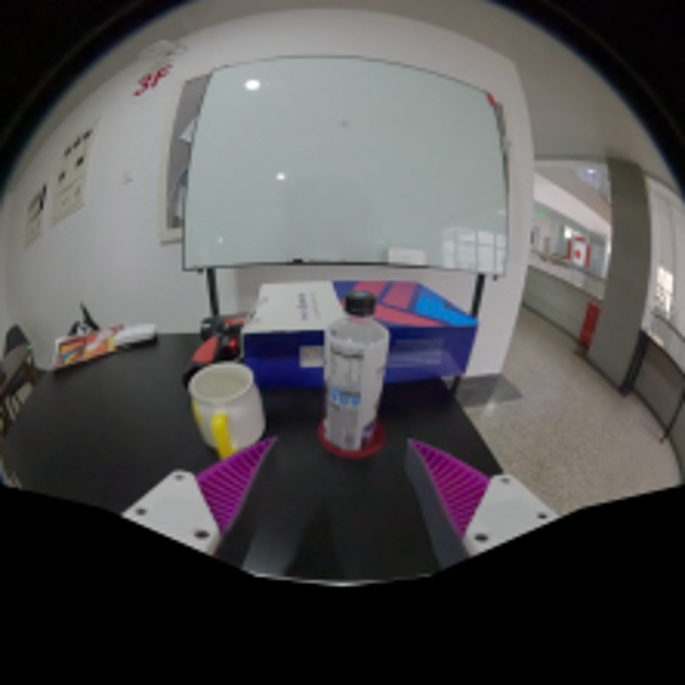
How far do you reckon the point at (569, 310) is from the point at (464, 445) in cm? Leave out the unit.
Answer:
415.3
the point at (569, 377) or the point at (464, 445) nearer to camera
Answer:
point at (464, 445)
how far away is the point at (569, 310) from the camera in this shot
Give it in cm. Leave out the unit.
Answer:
289.6
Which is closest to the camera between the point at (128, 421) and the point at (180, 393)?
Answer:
point at (128, 421)
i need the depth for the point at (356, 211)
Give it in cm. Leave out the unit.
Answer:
80.4
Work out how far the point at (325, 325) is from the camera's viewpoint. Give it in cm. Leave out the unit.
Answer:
43.6
